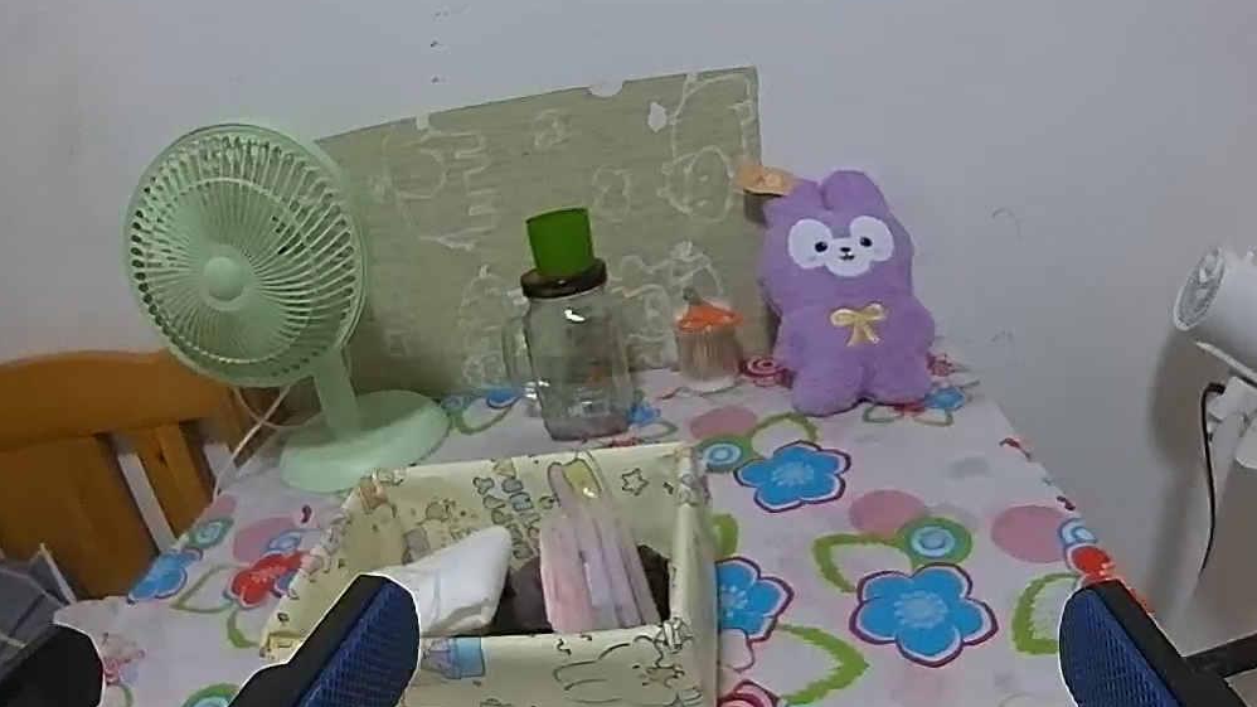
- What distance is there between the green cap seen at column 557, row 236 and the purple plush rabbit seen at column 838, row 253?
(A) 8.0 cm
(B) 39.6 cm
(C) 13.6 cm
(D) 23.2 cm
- D
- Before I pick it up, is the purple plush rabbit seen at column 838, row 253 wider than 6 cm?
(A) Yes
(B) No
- A
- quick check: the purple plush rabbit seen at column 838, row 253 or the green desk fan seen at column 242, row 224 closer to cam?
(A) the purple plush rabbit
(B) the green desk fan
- B
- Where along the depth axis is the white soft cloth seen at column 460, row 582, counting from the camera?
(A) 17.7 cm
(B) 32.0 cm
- B
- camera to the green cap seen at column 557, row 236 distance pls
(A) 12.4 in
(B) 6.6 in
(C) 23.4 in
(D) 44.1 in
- C
